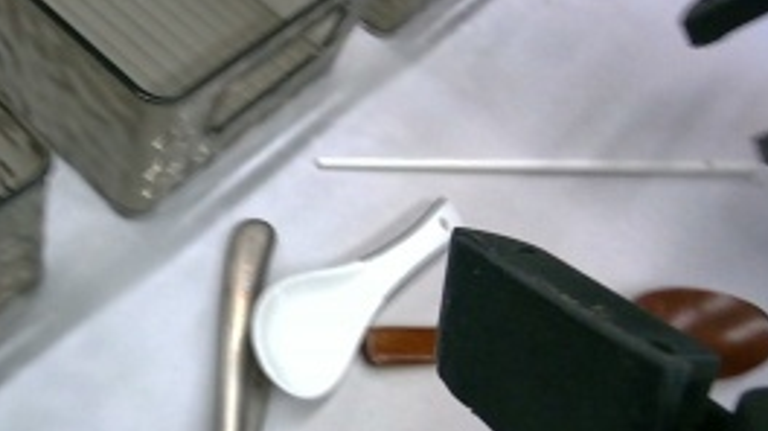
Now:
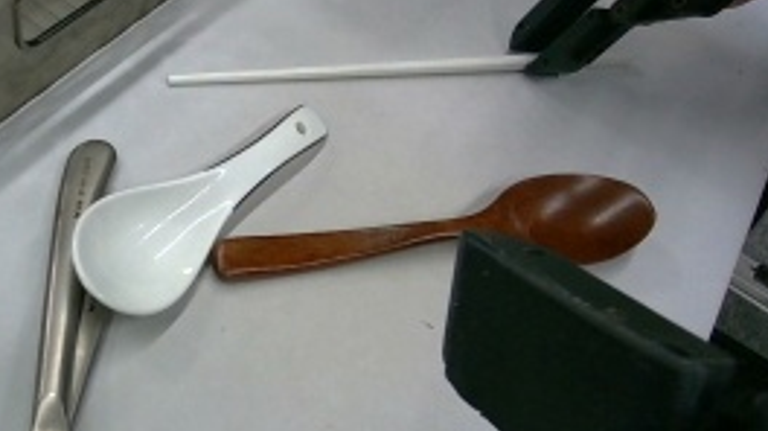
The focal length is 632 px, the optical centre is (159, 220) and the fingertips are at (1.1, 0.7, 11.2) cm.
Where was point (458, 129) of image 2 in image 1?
[596, 231]
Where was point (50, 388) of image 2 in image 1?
out of view
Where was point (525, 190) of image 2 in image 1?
[655, 300]
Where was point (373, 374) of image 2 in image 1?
out of view
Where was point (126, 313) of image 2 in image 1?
[294, 394]
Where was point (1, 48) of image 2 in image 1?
[194, 136]
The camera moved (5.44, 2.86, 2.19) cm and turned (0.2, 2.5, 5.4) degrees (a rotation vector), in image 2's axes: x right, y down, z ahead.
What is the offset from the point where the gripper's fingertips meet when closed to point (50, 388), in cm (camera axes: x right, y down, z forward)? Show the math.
In image 1: out of view, so can't triangulate
Estimated depth ≈ 19.0 cm
Right of the camera = (x - centre x) × depth / focal length = (50 - 159) × 19.0 / 632 = -3.3 cm
Down from the camera = (y - centre y) × depth / focal length = (388 - 220) × 19.0 / 632 = 5.1 cm
From the fingertips = (right, down, depth) - fingertips = (-3.3, 5.1, 19.0) - (1.1, 0.7, 11.2) = (-4.4, 4.4, 7.8) cm
Between the fingers? no
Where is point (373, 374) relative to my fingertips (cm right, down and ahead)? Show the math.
In image 1: out of view, so can't triangulate
Estimated depth ≈ 21.9 cm
Right of the camera = (x - centre x) × depth / focal length = (373 - 159) × 21.9 / 632 = 7.4 cm
Down from the camera = (y - centre y) × depth / focal length = (374 - 220) × 21.9 / 632 = 5.3 cm
From the fingertips = (right, down, depth) - fingertips = (7.4, 5.3, 21.9) - (1.1, 0.7, 11.2) = (6.3, 4.6, 10.7) cm
Between the fingers? no
